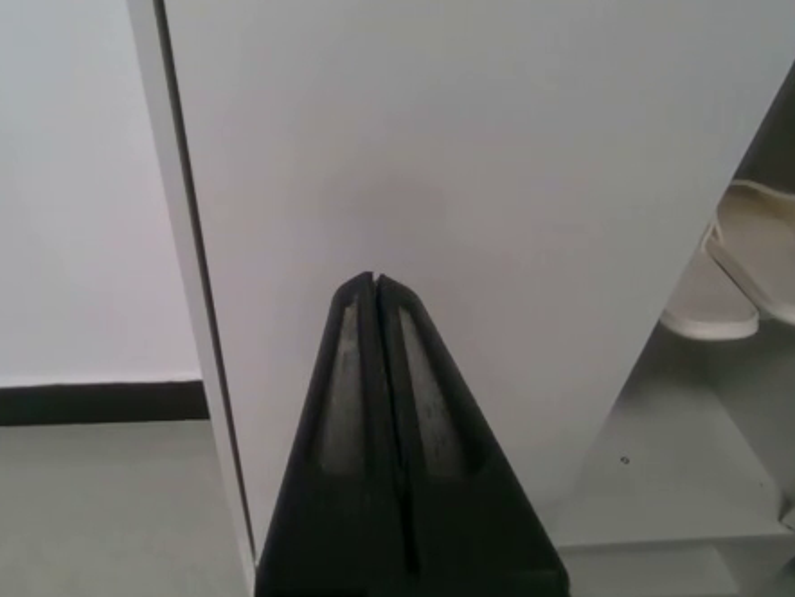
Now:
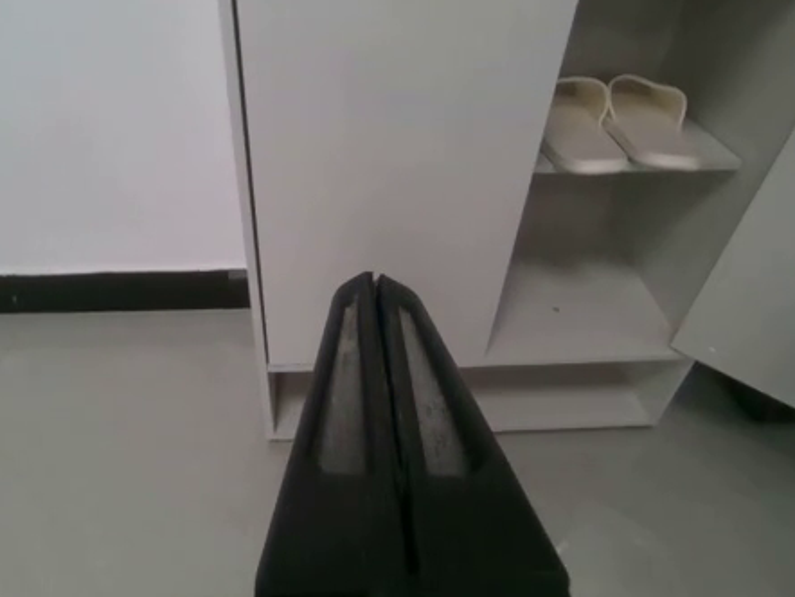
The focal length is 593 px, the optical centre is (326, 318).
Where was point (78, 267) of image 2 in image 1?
[21, 378]
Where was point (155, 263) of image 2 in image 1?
[116, 374]
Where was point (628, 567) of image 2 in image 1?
out of view
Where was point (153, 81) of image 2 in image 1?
[98, 171]
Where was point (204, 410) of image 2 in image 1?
[172, 575]
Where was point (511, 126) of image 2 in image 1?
[610, 310]
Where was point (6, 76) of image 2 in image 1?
out of view
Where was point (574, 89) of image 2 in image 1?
hidden
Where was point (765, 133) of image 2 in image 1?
out of view
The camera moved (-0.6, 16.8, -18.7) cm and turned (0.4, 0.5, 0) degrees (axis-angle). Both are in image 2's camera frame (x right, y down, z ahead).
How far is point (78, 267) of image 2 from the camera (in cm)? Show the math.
Same point in image 1: (21, 378)
Lens distortion: small
Without the rotation = (21, 378) rotated by (-0.4, -0.5, 0) degrees = (14, 382)
Disparity in y = 382 - 267 = 115 px
Pixels from centre = 382 - 318 = 64 px
Depth = (focal length × move down - pixels from centre × move ahead) / disparity = (593 × 16.8 - 64 × (-18.7)) / 115 = (9962.4 - (-1196.8)) / 115 = 11159.2 / 115 = 97.0 cm
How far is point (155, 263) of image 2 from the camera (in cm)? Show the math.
Same point in image 1: (116, 374)
Lens distortion: small
Without the rotation = (116, 374) rotated by (-0.4, -0.5, 0) degrees = (110, 378)
Disparity in y = 378 - 263 = 115 px
Pixels from centre = 378 - 318 = 60 px
Depth = (focal length × move down - pixels from centre × move ahead) / disparity = (593 × 16.8 - 60 × (-18.7)) / 115 = (9962.4 - (-1122)) / 115 = 11084.4 / 115 = 96.4 cm
